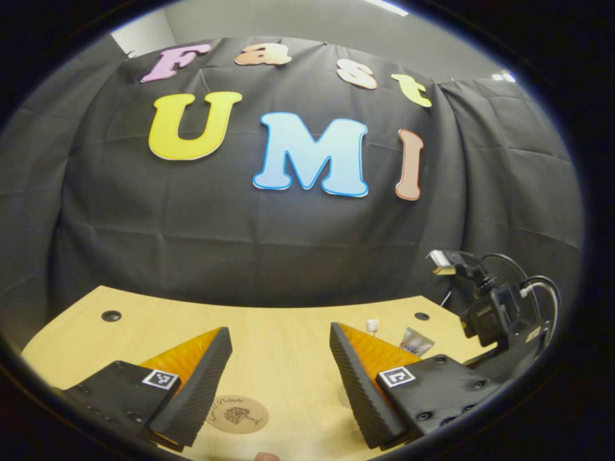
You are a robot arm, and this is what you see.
* **distance from camera to the desktop at (267,321) (cm):** 46.0
* **point (169,163) camera distance (cm):** 51.1
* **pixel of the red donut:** no red donut visible
* **distance from camera to point (287,330) (cm):** 43.4
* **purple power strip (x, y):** not found
